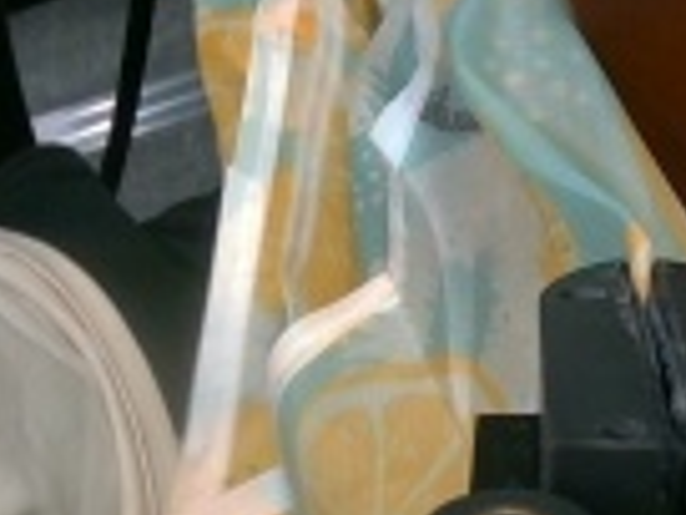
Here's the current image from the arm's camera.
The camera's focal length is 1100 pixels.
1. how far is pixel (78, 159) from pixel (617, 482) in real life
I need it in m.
0.427 m.
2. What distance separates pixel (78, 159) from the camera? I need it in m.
0.482 m.
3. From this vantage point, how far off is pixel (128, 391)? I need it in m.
0.349 m.
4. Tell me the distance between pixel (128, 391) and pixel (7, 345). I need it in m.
0.037 m.
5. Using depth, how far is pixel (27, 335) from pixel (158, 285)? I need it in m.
0.076 m.
